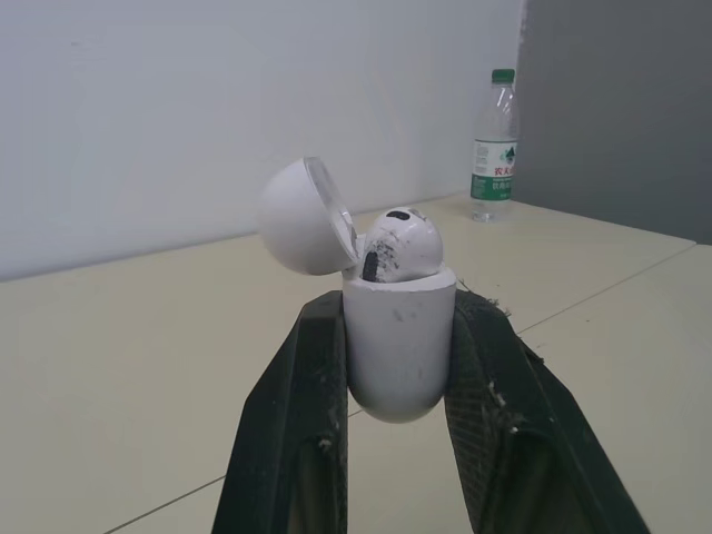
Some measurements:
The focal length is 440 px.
What distance is the earbud case @ x=398, y=356 from the camera at?
1: 3.0 inches
2: 2.0 inches
1

Looking at this photo, what's the depth of pixel x=553, y=332?
1: 7.9 inches
2: 21.8 inches
3: 11.1 inches
4: 15.6 inches
4

What's the camera depth reading for pixel x=444, y=294?
1: 13.7 inches
2: 4.9 inches
3: 3.0 inches
4: 8.2 inches
3

Estimate how far the earbud case @ x=398, y=356 lies from pixel x=444, y=294 in the physical scene.
0.5 inches

Need depth of pixel x=478, y=439 from the camera.
1: 2.6 inches
2: 1.4 inches
3: 0.7 inches
1

Which of the two, pixel x=498, y=91 or pixel x=315, y=214, is further from the camera?
1: pixel x=498, y=91
2: pixel x=315, y=214
1

Where along the depth axis is pixel x=323, y=387, counting from the camera?
1: 5.0 inches
2: 2.5 inches
2

How far away does pixel x=491, y=480 sit from the point where this was shot?
1: 1.6 inches
2: 3.9 inches
3: 2.5 inches
3

